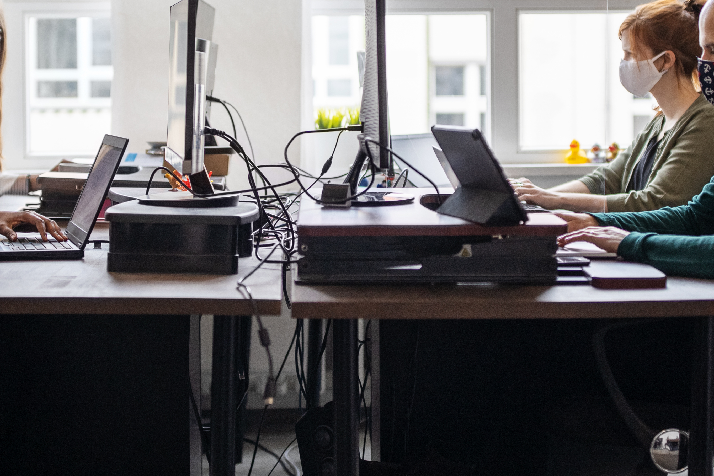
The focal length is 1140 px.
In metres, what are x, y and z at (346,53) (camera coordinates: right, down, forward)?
(-0.04, -0.65, 3.93)

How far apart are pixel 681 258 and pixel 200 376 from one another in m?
1.29

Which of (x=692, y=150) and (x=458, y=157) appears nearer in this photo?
(x=458, y=157)

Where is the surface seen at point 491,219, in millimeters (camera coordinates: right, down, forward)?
(218, -31, 1855)

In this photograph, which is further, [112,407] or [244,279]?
[112,407]

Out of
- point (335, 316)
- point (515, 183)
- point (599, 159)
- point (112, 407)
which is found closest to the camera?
point (335, 316)

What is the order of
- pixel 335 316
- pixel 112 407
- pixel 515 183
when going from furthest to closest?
pixel 515 183 > pixel 112 407 > pixel 335 316

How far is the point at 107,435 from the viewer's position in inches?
99.1

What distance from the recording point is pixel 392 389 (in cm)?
265

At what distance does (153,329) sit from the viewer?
98.7 inches

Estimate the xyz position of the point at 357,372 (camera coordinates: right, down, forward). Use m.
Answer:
(0.00, 0.22, 1.90)

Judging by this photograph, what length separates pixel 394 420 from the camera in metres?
2.64

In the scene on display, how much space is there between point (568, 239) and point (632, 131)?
1.91 meters

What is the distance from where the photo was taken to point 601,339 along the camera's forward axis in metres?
1.96

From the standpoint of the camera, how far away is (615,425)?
2088mm

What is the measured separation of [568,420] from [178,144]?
0.93 m

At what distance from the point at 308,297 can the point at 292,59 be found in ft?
6.59

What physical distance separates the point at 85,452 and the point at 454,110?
1998mm

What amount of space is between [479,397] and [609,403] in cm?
48

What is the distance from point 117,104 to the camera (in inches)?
145

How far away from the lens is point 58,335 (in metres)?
2.49

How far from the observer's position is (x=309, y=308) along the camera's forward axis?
1727mm

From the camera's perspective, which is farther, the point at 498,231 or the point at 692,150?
the point at 692,150
